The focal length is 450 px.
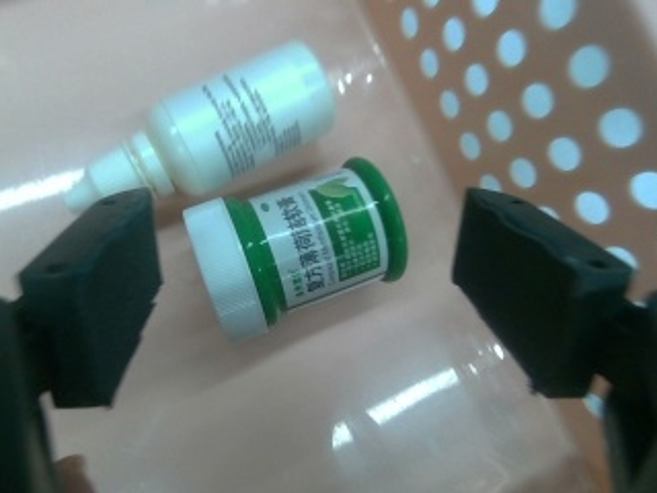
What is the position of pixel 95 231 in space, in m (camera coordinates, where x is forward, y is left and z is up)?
(0.081, 0.045, 0.003)

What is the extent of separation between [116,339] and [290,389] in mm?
80

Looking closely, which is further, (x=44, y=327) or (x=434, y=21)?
(x=434, y=21)

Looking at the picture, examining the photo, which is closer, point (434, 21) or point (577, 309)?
point (577, 309)

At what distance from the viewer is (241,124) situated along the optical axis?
124 millimetres

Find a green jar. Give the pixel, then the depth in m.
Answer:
(308, 247), 0.119 m

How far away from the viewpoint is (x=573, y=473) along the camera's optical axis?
164mm

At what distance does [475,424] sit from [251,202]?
109 millimetres

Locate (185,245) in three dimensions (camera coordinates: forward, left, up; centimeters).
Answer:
(14.6, 4.8, 0.0)

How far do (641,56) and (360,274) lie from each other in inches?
3.03

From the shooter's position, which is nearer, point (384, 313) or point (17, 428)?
point (17, 428)

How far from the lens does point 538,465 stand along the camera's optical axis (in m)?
0.162

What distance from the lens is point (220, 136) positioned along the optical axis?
123mm

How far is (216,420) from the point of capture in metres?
0.143

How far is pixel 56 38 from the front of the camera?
0.145 metres

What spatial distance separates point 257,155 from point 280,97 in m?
0.018

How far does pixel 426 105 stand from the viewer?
159 millimetres

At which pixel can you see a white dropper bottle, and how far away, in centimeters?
[222, 124], 12.3 centimeters

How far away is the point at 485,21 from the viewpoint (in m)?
0.122
